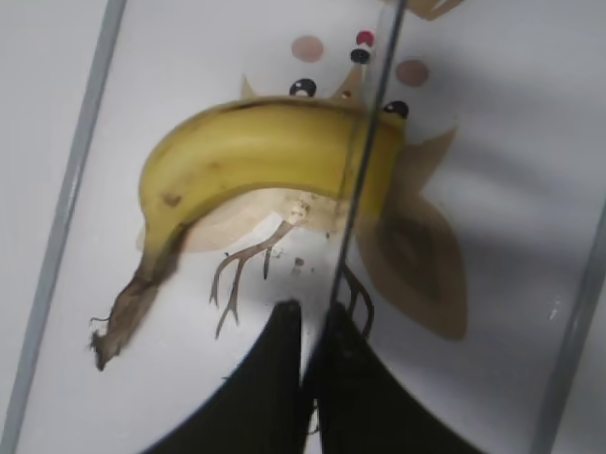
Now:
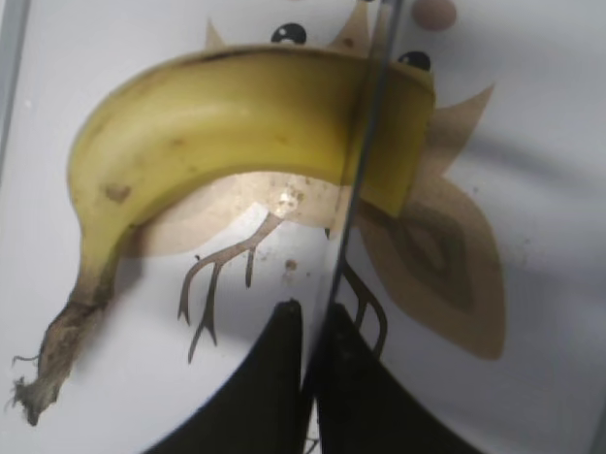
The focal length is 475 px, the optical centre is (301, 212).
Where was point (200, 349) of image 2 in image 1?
[225, 328]
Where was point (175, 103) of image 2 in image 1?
[217, 136]
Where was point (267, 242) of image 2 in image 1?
[280, 243]
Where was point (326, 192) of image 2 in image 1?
[327, 206]
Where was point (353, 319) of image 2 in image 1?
[347, 307]
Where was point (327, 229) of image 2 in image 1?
[327, 234]
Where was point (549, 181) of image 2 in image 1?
[500, 201]
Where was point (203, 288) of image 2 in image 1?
[229, 279]
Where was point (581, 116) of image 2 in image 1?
[524, 151]
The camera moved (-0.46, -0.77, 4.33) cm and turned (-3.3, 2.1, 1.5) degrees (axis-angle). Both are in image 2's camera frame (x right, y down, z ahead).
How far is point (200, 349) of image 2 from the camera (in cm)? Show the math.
Match in image 1: (225, 328)
Lens distortion: small
Corrected for the turn = (225, 328) rotated by (3.3, -2.1, -1.5) degrees = (211, 302)
Disparity in y = 302 − 349 = -47 px
Pixels from centre = 302 − 212 = 90 px
Depth = (focal length × move down − pixels from centre × move ahead) / disparity = (475 × (-0.77) − 90 × 4.33) / (-47) = (-365.75 − 389.7) / (-47) = -755.45 / (-47) = 16.1 cm
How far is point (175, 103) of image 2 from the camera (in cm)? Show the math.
Match in image 1: (217, 136)
Lens distortion: small
Corrected for the turn = (217, 136) rotated by (3.3, -2.1, -1.5) degrees = (196, 109)
Disparity in x = 196 − 175 = 21 px
Pixels from centre = 196 − 301 = -105 px
Depth = (focal length × move right − pixels from centre × move ahead) / disparity = (475 × (-0.46) − (-105) × 4.33) / 21 = (-218.5 − (-454.65)) / 21 = 236.15 / 21 = 11.2 cm
